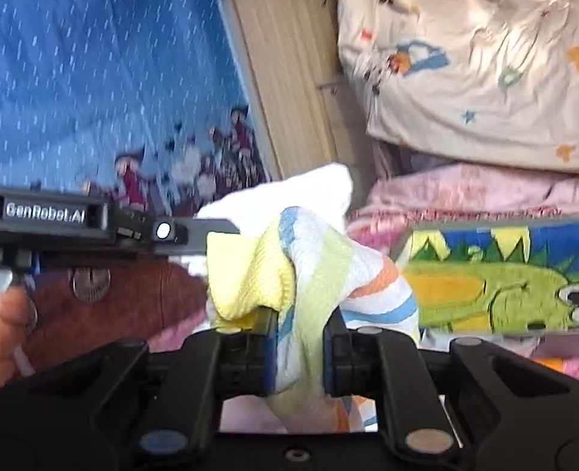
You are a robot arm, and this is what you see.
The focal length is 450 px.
point [70, 348] z distance from camera: 0.894 m
point [166, 182]/point [364, 382] farther from lens: point [166, 182]
point [297, 454] depth estimate: 0.062 m
point [102, 90]/point [8, 11] farther from lens: point [102, 90]
